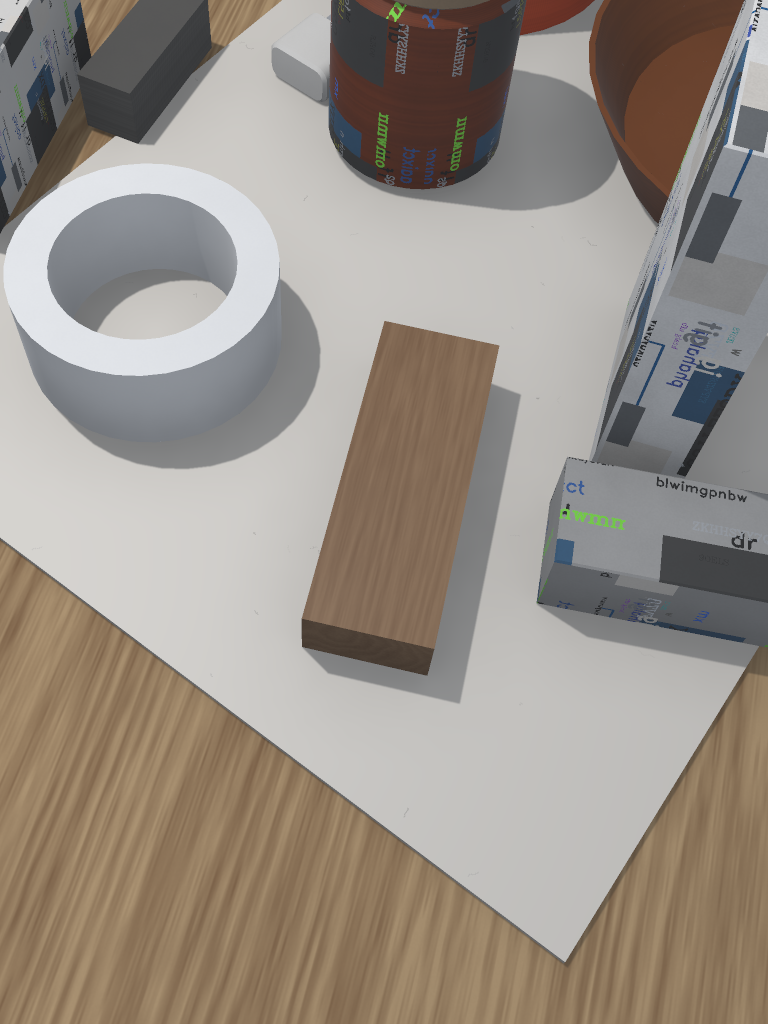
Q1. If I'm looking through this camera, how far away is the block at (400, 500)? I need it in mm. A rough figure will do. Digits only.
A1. 450

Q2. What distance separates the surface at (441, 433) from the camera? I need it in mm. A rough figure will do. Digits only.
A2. 465

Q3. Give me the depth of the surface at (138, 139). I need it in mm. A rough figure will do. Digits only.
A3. 566

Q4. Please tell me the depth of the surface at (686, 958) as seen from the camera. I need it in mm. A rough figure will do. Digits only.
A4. 404

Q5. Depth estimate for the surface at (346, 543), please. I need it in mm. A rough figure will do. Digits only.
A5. 439

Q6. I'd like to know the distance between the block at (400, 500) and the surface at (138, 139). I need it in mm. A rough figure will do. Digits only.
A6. 246

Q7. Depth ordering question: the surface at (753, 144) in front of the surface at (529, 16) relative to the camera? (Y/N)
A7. Y

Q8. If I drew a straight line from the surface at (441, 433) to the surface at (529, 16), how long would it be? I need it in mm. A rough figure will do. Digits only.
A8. 277

